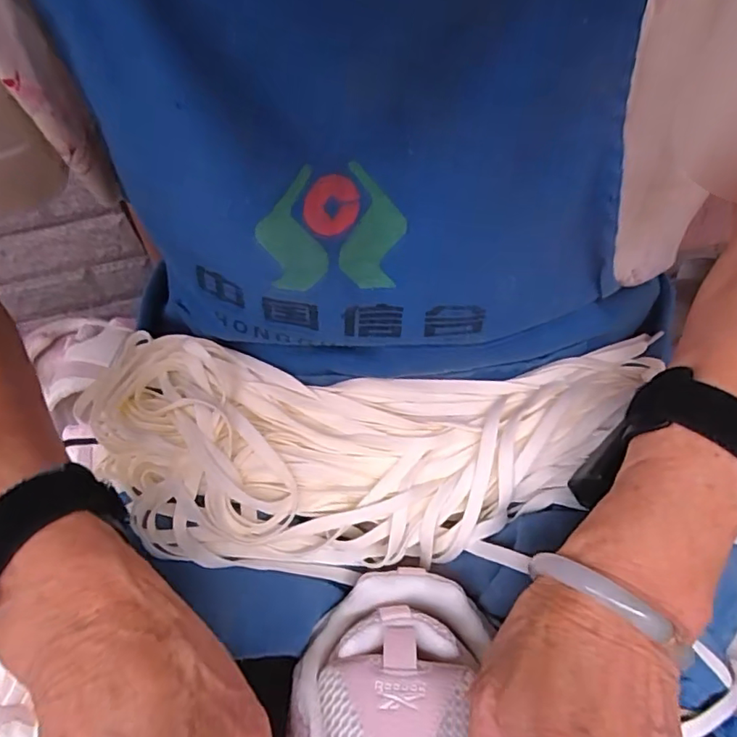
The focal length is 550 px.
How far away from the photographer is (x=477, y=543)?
305 mm

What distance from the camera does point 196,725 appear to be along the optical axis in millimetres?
173

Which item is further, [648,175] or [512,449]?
[512,449]

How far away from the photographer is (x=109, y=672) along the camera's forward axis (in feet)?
0.570

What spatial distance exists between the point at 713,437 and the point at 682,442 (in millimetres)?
11

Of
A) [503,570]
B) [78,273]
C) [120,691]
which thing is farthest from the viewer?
[78,273]

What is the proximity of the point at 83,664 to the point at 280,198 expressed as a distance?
0.178m

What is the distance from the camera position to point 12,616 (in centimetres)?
18.6

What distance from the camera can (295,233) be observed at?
0.235 m

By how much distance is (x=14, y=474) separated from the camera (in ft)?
0.657

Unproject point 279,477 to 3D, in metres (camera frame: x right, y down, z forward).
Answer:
(-0.048, 0.059, 0.298)

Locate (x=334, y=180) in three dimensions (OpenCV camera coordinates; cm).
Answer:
(-1.4, -7.6, 22.6)

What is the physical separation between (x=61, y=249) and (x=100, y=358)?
0.206 meters

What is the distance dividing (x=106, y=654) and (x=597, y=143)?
254 mm

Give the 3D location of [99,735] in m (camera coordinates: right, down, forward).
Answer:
(-0.080, 0.110, 0.166)

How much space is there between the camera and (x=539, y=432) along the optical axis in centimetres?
30.7

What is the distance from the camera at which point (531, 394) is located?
0.328 meters

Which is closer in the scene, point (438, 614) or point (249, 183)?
point (249, 183)

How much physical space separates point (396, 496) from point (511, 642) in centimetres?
10.3

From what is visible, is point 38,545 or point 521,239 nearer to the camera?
point 38,545

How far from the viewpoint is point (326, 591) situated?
30.6 centimetres

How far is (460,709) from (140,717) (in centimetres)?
13.4

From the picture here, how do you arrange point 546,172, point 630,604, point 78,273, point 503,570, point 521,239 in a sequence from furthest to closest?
point 78,273 > point 503,570 > point 521,239 > point 546,172 > point 630,604
